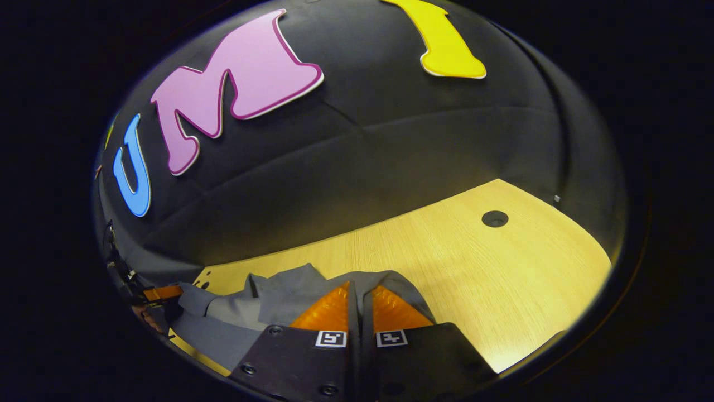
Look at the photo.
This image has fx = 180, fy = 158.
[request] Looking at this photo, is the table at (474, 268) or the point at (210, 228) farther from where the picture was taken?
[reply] the point at (210, 228)
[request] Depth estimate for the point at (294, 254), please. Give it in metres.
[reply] about 0.395 metres
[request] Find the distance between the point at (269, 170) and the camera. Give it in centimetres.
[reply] about 26.9 centimetres
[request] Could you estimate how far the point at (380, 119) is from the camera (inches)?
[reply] about 9.7 inches
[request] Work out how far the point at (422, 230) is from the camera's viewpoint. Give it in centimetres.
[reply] about 33.0 centimetres
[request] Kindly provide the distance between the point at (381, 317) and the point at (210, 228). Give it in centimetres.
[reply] about 44.7 centimetres
